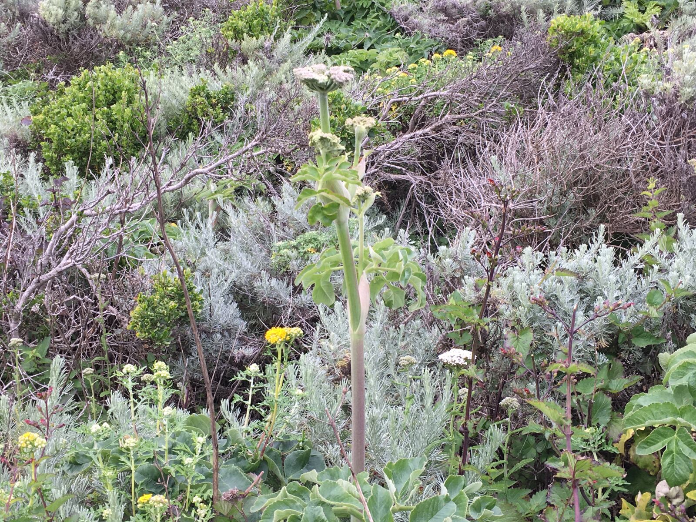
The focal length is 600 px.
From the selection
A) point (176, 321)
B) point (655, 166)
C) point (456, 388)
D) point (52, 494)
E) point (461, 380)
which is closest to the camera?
point (52, 494)

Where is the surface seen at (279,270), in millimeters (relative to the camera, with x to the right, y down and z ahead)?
(-328, 45, 2908)

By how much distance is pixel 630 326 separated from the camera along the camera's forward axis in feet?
6.41

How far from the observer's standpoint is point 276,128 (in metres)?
3.53

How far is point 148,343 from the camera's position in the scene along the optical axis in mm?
2525

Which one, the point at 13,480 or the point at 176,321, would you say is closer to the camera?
the point at 13,480

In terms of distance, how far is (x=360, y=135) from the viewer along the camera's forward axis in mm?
1066

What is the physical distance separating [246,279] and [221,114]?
169 cm

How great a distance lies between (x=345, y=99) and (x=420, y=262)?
1.54 metres

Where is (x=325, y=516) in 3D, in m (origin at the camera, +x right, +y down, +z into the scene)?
(-0.04, 0.48, 1.13)

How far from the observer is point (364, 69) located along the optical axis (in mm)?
5758

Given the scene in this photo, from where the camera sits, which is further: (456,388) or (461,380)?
(461,380)

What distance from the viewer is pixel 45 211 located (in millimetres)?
2850

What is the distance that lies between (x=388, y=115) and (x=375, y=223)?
98 centimetres

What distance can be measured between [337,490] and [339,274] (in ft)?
5.66

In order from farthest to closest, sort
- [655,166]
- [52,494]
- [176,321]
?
[655,166] > [176,321] > [52,494]

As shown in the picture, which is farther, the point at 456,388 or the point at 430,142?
the point at 430,142

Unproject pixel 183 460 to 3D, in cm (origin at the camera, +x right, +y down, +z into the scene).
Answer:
(-38, 47, 142)

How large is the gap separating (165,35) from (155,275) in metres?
4.61

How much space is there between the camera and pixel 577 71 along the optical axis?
450cm

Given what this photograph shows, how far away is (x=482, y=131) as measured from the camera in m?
4.14

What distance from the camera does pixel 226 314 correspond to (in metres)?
2.61

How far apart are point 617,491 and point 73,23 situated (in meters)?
6.24
